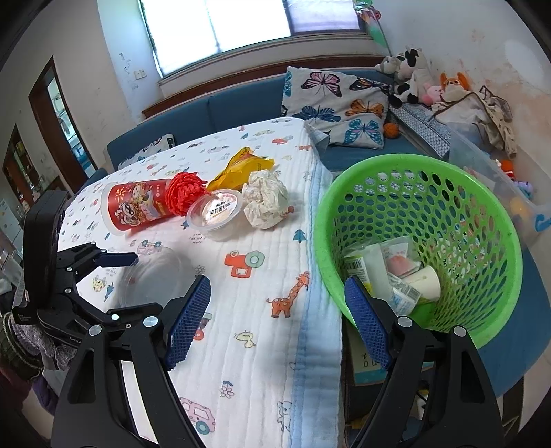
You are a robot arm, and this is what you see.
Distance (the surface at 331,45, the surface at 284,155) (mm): 1763
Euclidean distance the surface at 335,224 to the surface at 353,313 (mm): 153
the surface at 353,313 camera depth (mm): 99
